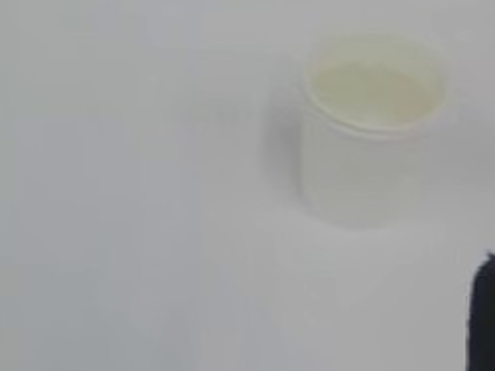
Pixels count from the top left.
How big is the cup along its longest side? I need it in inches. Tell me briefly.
About 3.9 inches.
